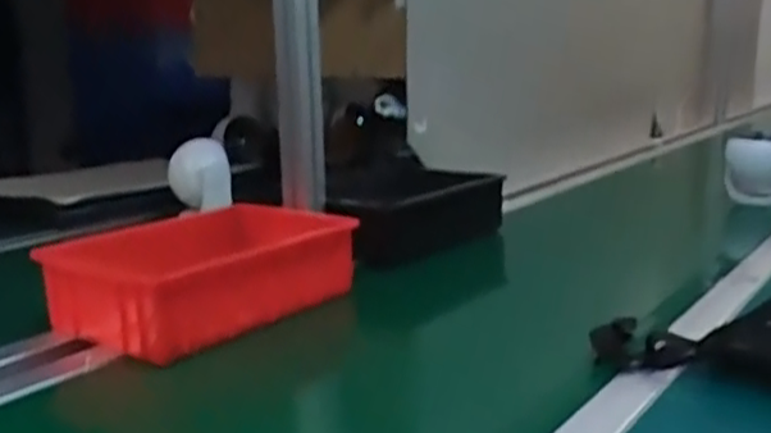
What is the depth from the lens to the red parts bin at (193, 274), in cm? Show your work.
Edges: (49, 317), (352, 251)
Actual size across the line of sight ≈ 34.8 cm
Apparent size = √((352 − 49)² + (317 − 251)²) = 310 px
Focal length ≈ 820 px
Depth = focal length × actual size / apparent size = 820 × 34.8 / 310 = 92.1 cm
